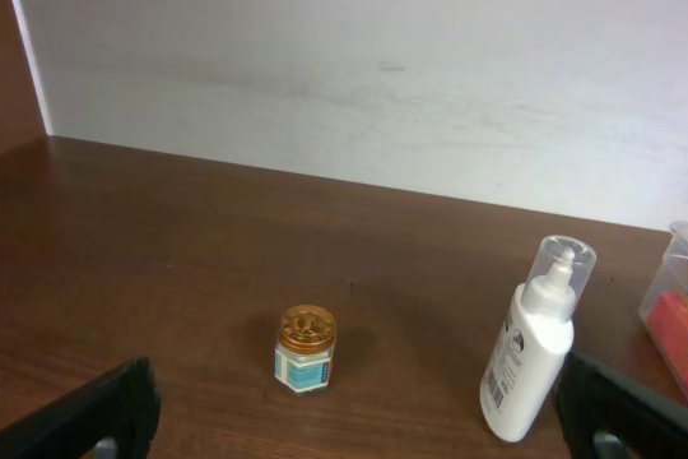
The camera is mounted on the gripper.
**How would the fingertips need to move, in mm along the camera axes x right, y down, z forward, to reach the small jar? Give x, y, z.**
(-35, 33, 181)

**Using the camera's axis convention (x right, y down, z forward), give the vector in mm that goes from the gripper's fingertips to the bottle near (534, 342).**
(98, 29, 136)

